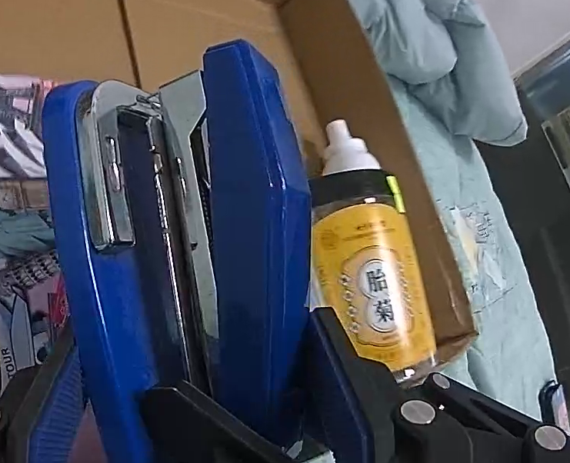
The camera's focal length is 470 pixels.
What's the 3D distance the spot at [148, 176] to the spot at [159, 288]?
0.029 metres

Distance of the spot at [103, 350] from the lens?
0.101 metres

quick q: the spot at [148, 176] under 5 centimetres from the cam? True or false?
False

